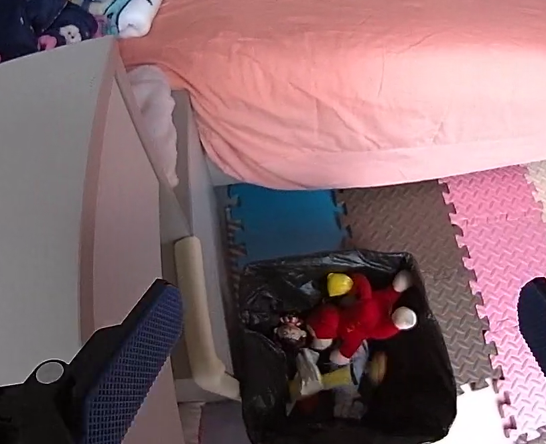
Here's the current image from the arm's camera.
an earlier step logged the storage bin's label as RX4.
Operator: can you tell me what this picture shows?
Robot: a view from above of a black-lined container holding a red plush and other small things, next to a bed with a pinkish sheet and colourful foam floor tiles.
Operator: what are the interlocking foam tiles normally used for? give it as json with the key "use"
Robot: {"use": "covering the floor to make it softer"}
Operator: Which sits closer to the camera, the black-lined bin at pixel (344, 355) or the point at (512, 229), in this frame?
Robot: The black-lined bin at pixel (344, 355).
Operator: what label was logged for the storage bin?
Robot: it was RX4
